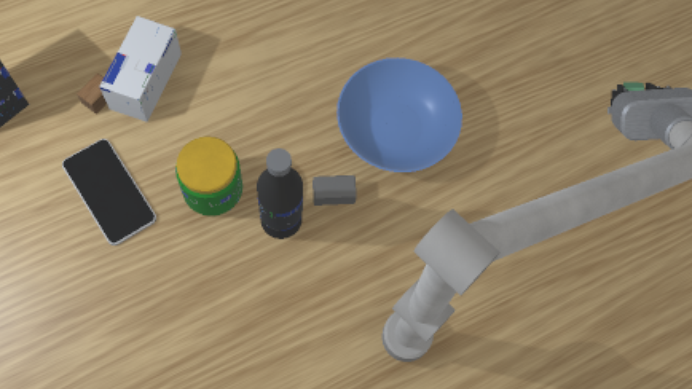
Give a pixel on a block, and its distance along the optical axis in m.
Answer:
(93,94), 1.277 m

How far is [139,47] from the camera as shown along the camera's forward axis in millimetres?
1261

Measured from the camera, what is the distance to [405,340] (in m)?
1.145

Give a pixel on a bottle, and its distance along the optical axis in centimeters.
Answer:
(279, 196), 111.0 centimeters

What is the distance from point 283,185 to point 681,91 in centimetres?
55.7

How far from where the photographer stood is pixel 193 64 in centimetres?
134.2

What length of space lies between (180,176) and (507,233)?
53.9 centimetres

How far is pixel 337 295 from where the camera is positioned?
48.60 inches

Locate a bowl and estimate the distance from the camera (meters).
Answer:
(399,115), 1.328 meters

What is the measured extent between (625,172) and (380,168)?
423 millimetres

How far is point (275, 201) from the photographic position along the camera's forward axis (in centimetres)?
111.8

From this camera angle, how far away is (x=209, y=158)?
1.182 meters

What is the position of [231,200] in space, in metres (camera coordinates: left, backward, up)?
(0.159, -1.233, -0.007)

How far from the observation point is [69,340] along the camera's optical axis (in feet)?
3.926

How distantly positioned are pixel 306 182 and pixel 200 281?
207mm

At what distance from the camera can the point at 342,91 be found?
1285mm

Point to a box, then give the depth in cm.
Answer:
[141,69], 124.9 cm

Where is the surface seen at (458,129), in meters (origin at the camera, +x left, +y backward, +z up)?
(-0.167, -1.274, 0.096)
